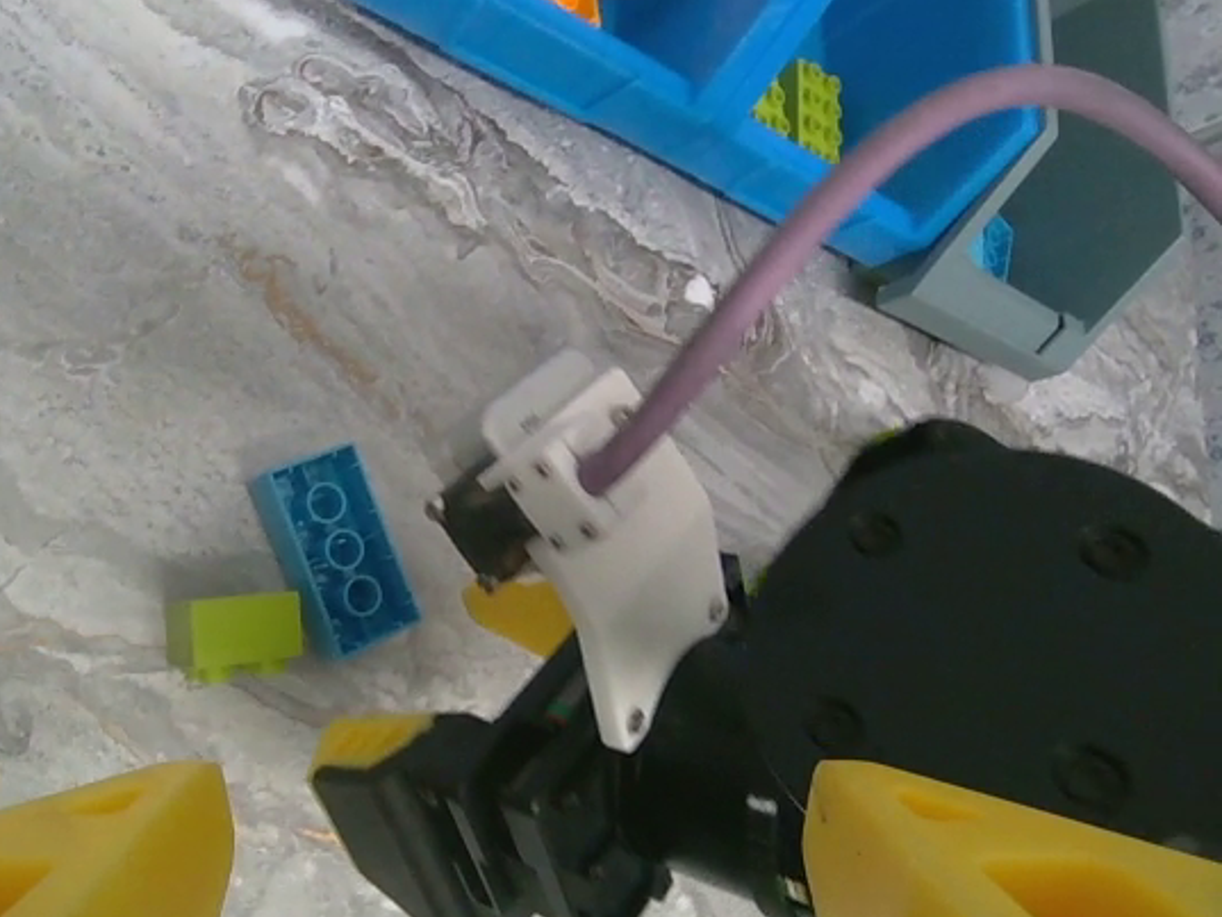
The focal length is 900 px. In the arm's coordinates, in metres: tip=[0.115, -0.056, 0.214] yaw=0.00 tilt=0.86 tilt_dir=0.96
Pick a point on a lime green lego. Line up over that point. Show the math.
Lime green lego: at (244, 633)
Where the gripper would land: (132, 721)
Error right in the image ≈ 0.023 m
Error up in the image ≈ 0.025 m
Image right, in the arm's axes = (cos(yaw), sin(yaw)) = (cos(0.00), sin(0.00)) = (1.000, 0.000)
Image up, in the arm's axes = (-sin(yaw), cos(yaw)) = (0.000, 1.000)
Move = error right · image right + error up · image up = 0.023 · (1.000, 0.000) + 0.025 · (0.000, 1.000) = (0.023, 0.025) m
Target = tip + move = (0.115, -0.056) + (0.023, 0.025) = (0.138, -0.031) m
Distance to move = √(0.023² + 0.025²) = 0.034 m
Lined up to begin with (within 0.02 m)? 0.034 ≥ 0.02, so no
